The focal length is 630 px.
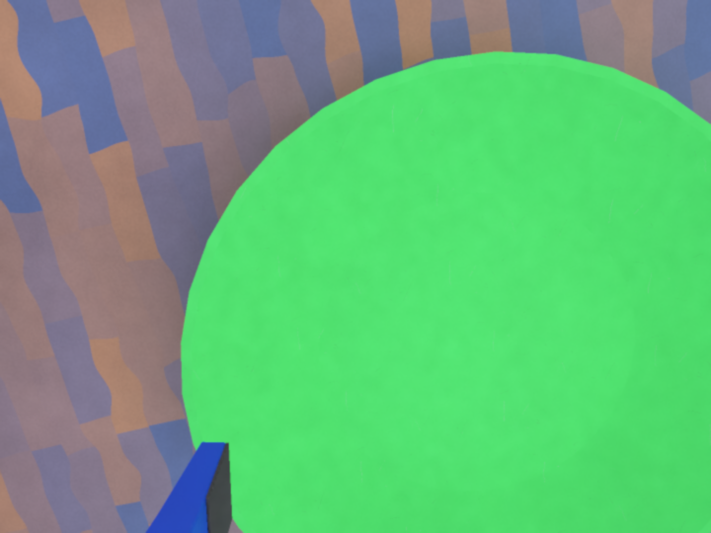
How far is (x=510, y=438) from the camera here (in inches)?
8.62

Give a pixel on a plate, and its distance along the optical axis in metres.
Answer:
[465,310], 0.207 metres

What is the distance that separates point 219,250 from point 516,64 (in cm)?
9.6

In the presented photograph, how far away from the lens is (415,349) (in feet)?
0.69

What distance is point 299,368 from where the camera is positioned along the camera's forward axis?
207 mm

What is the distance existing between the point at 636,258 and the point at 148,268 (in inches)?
6.17

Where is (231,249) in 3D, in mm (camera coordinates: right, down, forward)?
(-35, -5, 181)

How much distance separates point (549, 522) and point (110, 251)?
175 millimetres

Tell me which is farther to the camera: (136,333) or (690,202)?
(136,333)

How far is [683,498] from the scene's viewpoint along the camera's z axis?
209mm

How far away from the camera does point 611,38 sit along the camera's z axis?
0.19 meters

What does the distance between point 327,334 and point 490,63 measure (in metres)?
0.10

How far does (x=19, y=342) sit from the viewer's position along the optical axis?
0.21m

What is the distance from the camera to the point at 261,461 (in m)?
0.20

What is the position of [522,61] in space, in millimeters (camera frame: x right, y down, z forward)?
(45, -55, 169)

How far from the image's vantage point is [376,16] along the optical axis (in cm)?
18.8
